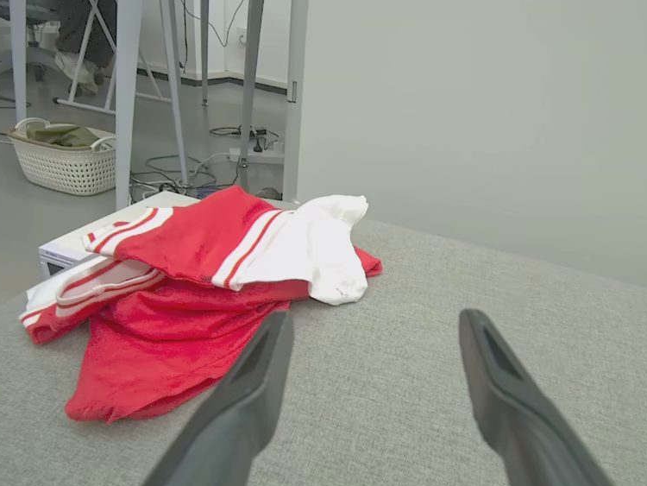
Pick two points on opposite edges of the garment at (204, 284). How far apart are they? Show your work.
Physical span ~ 23.5 cm
Opposite edges: (90, 341), (366, 205)
Span in pixels = sqrt((366 - 90)**2 + (341 - 205)**2) = 308 px
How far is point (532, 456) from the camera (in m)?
0.068
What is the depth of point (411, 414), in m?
0.258
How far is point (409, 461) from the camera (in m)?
0.233
